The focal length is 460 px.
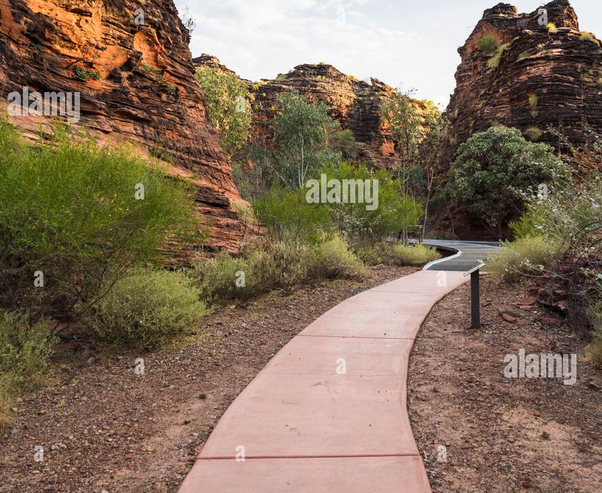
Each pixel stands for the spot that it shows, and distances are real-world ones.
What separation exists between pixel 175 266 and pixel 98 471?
5.04 m

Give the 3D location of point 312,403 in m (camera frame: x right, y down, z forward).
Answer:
(0.11, 1.40, 4.15)

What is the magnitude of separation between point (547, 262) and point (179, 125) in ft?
29.4

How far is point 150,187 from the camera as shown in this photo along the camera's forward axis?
649cm

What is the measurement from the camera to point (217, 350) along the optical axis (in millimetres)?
5957

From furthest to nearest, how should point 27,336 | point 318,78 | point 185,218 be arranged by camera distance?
point 318,78 > point 185,218 > point 27,336

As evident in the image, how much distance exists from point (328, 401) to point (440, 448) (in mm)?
1119

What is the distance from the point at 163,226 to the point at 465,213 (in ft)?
91.0

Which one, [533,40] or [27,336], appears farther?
[533,40]

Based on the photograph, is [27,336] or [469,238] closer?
[27,336]

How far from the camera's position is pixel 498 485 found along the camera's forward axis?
2.86 metres

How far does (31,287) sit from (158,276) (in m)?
1.45

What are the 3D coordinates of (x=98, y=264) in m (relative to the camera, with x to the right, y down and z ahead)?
(-2.57, 0.21, 6.12)

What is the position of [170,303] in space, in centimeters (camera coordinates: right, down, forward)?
(-166, 73, 611)

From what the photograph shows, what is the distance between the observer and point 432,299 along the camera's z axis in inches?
322

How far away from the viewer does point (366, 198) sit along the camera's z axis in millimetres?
13658

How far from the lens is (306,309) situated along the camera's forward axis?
796cm

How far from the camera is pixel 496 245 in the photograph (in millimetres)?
22956

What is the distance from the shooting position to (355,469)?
3.02 metres

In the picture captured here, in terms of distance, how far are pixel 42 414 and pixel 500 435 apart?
3906mm

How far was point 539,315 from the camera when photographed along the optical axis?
6.64 meters

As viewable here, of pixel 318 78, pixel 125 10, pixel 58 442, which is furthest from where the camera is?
pixel 318 78

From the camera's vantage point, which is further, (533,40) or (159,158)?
(533,40)
